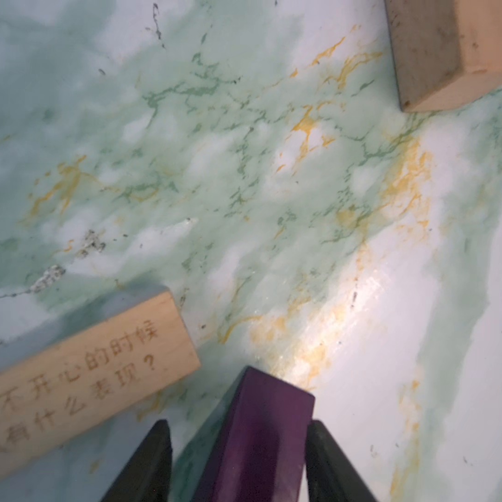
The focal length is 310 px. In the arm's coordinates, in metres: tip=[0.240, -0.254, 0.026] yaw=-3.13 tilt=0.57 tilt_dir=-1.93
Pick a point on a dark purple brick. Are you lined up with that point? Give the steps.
Dark purple brick: at (248, 461)
Going straight down, the gripper lands at: (230, 431)
Error right in the picture ≈ 0.005 m
Error up in the picture ≈ -0.008 m
Picture right, in the arm's axes = (cos(yaw), sin(yaw)) = (cos(-3.13), sin(-3.13)) = (-1.000, -0.012)
Picture up, in the arm's axes = (-sin(yaw), cos(yaw)) = (0.012, -1.000)
Move = error right · picture right + error up · picture up = 0.005 · (-1.000, -0.012) + (-0.008) · (0.012, -1.000) = (-0.005, 0.008) m
Goal = tip + move = (0.240, -0.254) + (-0.005, 0.008) = (0.235, -0.246) m
Length of the move = √((-0.005)² + 0.008²) = 0.009 m
Lined up (within 0.02 m)? 0.009 < 0.02, so yes
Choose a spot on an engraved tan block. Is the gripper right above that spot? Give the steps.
Engraved tan block: at (47, 394)
Going straight down, the gripper lands at: (230, 431)
Error right in the picture ≈ -0.053 m
Error up in the picture ≈ 0.015 m
Picture right, in the arm's axes = (cos(yaw), sin(yaw)) = (cos(-3.13), sin(-3.13)) = (-1.000, -0.012)
Picture up, in the arm's axes = (-sin(yaw), cos(yaw)) = (0.012, -1.000)
Move = error right · picture right + error up · picture up = -0.053 · (-1.000, -0.012) + 0.015 · (0.012, -1.000) = (0.053, -0.014) m
Goal = tip + move = (0.240, -0.254) + (0.053, -0.014) = (0.293, -0.268) m
Length of the move = √(0.053² + (-0.014)²) = 0.055 m
Lined up (within 0.02 m)? 0.055 ≥ 0.02, so no
